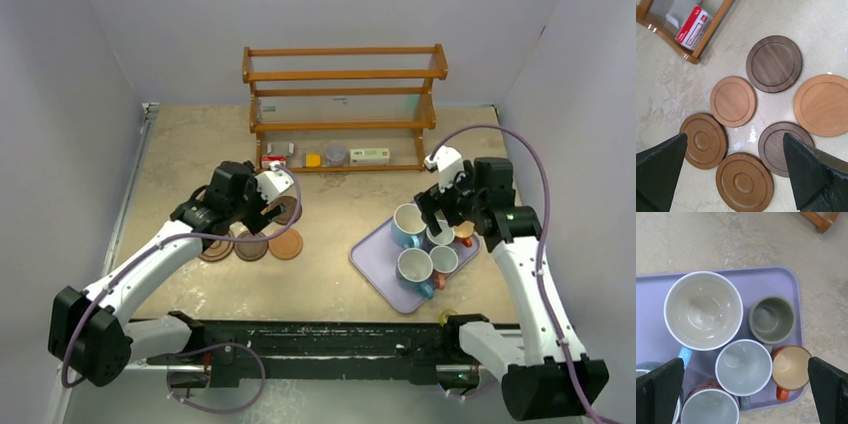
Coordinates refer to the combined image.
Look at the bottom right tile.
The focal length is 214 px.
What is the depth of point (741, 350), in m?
0.326
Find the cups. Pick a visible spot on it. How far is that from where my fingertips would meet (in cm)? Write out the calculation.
Where the fingertips would meet: pixel (745, 360), depth ≈ 15.0 cm
Cups: pixel (704, 311), depth ≈ 31.8 cm
Forward = object depth - fingertip depth = 31.8 - 15.0 = 16.8 cm
Right of the fingertips ≈ -6.3 cm
Down from the fingertips ≈ -5.6 cm
Total distance = sqrt(forward^2 + right^2 + down^2) = sqrt(16.8^2 + (-6.3)^2 + (-5.6)^2) = 18.8 cm
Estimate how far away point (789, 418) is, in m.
0.369
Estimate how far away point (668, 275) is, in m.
0.302
